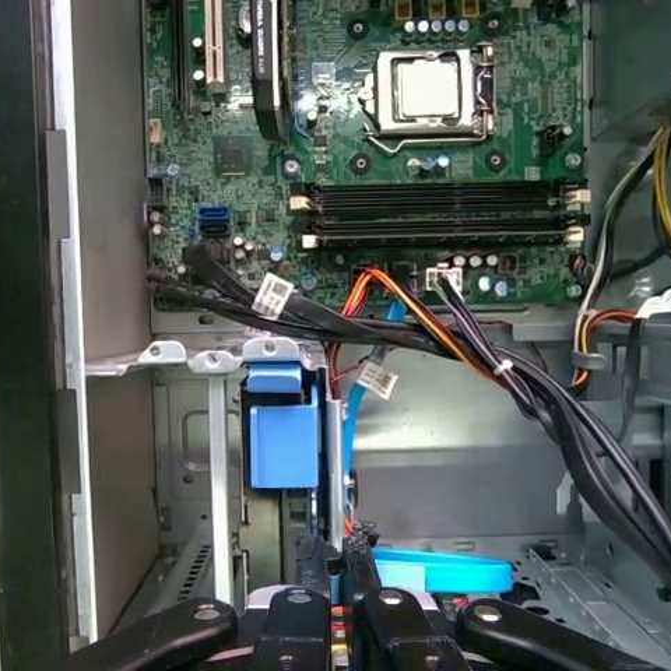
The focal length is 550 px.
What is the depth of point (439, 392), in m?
0.33
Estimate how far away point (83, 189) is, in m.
0.21
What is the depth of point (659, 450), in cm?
31.6
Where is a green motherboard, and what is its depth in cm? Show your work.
Position in the image: (211, 160)
Edges: (147, 153), (583, 153)
Size in the image = 583 - 147 = 436 px
Real size: about 24.4 cm
Depth = focal length * real size / size in the image = 550 * 24.4 / 436 = 30.8 cm
